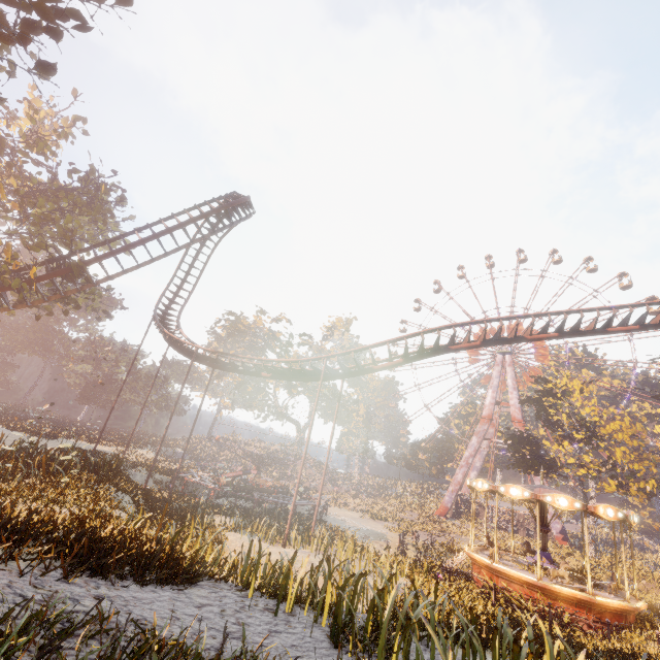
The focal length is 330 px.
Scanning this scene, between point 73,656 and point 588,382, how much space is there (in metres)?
48.6

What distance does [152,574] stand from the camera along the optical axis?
5.52 m

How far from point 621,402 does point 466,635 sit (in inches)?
3044

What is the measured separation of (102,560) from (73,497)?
711 cm

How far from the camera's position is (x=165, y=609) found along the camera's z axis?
15.5 ft

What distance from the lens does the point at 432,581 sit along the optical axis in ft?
40.8

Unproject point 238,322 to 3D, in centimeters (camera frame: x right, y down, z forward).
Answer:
(-1506, -128, 5444)

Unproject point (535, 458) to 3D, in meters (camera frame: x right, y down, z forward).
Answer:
(21.47, 13.40, 34.44)

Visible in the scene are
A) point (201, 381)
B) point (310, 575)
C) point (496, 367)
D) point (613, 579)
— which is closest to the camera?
point (310, 575)

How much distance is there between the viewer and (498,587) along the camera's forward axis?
608 inches

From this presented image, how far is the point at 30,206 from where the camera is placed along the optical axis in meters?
20.3

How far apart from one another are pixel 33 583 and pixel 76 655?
214 cm

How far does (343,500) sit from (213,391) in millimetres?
46728

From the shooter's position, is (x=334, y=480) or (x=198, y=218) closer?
(x=198, y=218)

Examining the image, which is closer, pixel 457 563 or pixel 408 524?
pixel 457 563

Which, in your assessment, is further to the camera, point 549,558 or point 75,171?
point 75,171

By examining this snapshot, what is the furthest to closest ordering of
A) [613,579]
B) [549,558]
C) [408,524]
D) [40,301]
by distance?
[408,524]
[40,301]
[549,558]
[613,579]

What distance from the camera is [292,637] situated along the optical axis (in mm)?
5027

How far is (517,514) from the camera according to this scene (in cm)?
4603

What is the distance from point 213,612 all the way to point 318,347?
2279 inches

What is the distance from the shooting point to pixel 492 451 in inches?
2030

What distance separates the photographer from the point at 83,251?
20.4 meters

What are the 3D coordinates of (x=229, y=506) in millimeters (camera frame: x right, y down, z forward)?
(-7051, 12402, 23141)
